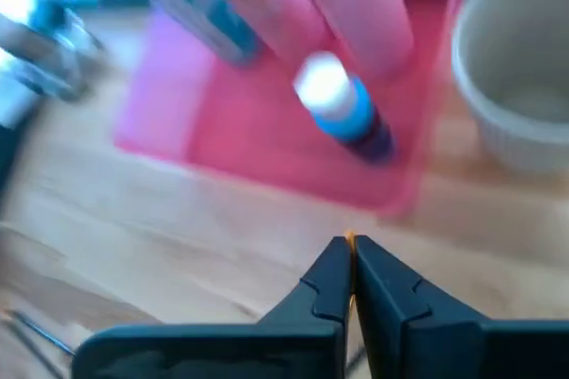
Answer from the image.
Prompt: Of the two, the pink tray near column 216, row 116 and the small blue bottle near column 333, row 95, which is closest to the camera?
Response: the small blue bottle

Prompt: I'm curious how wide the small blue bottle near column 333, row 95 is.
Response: 3.3 centimeters

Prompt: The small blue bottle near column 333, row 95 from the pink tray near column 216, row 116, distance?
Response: 20.0 centimeters

